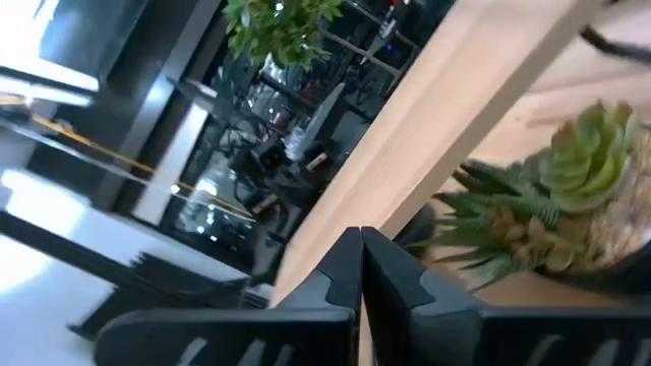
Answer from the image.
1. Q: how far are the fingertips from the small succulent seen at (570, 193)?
The separation between the fingertips and the small succulent seen at (570, 193) measures 14.1 cm.
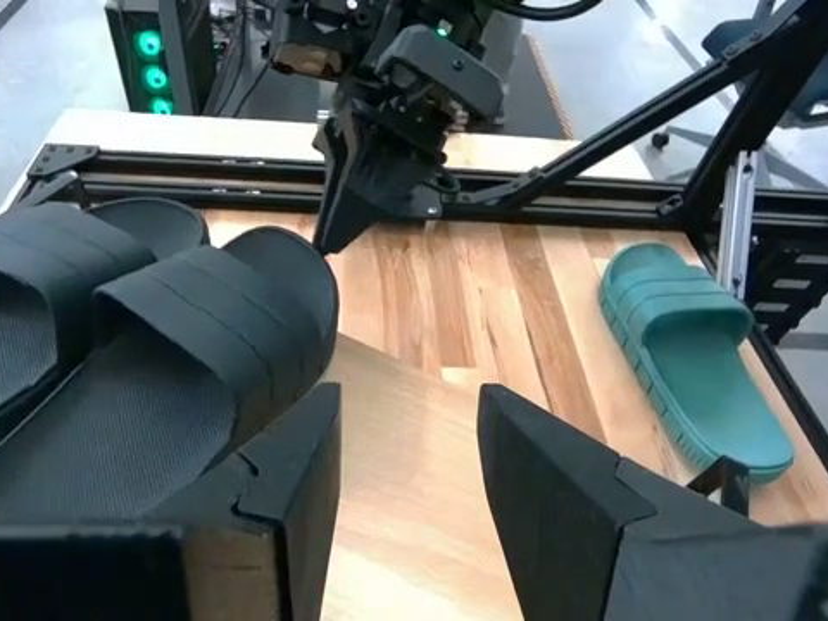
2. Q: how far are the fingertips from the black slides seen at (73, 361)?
The separation between the fingertips and the black slides seen at (73, 361) measures 21.6 cm.
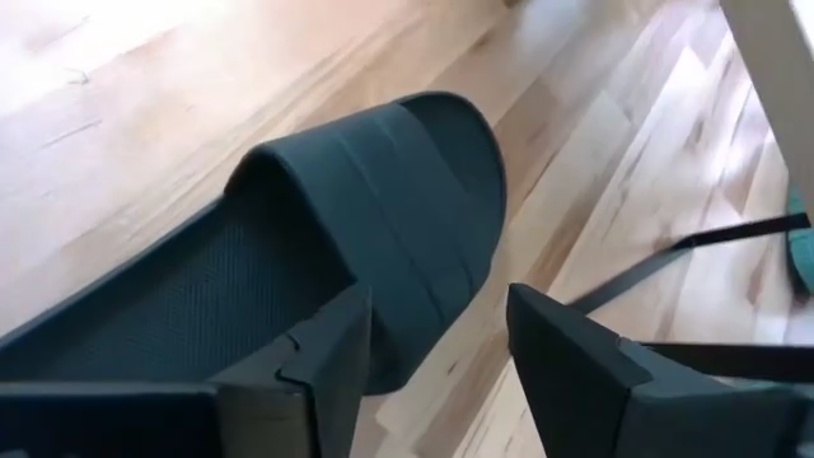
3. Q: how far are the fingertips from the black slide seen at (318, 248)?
The separation between the fingertips and the black slide seen at (318, 248) measures 4.7 cm.
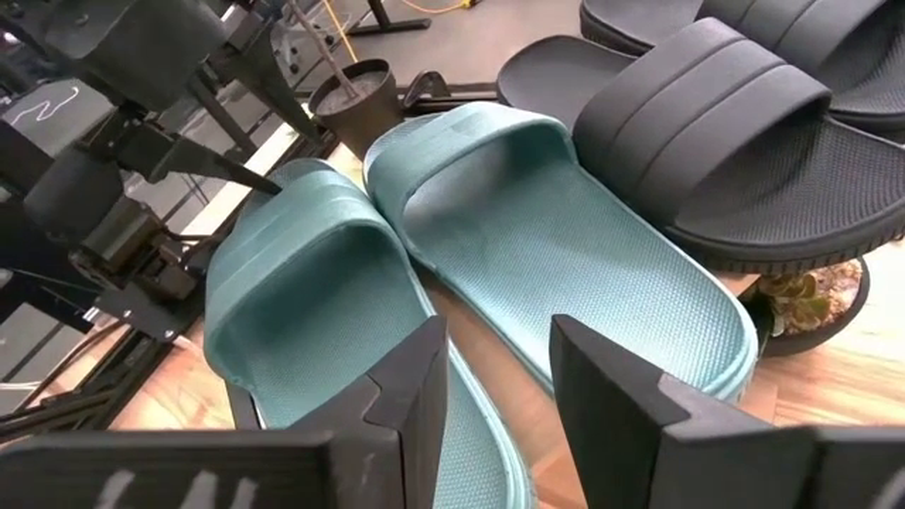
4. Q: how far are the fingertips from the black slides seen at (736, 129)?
The separation between the fingertips and the black slides seen at (736, 129) measures 15.3 cm.
